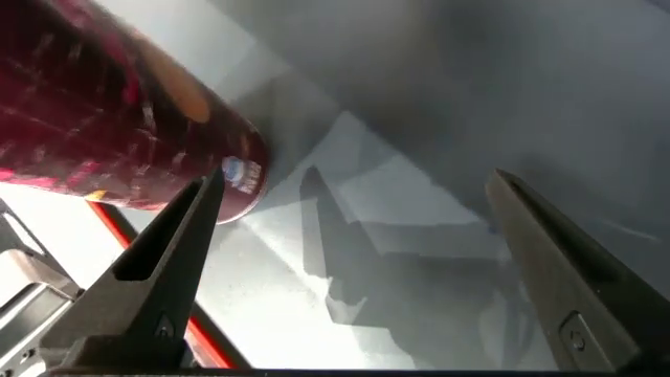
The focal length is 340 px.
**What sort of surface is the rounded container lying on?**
A smooth grey surface

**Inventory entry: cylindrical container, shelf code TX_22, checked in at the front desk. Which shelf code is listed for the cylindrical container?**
The listed shelf code is TX_22.

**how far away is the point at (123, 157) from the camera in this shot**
4.0 inches.

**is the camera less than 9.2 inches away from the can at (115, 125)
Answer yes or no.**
Yes.

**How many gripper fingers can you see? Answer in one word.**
Two

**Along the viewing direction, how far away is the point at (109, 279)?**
2.9 inches.

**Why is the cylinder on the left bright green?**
It isn't green; it's dark red.

